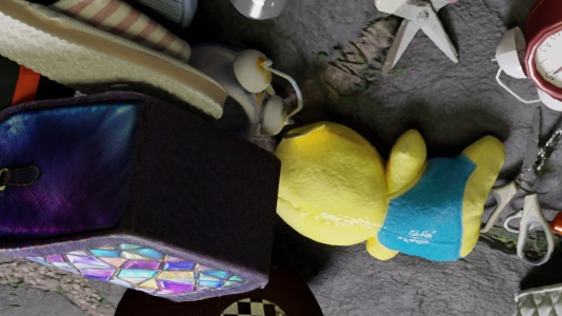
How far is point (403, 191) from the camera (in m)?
0.838
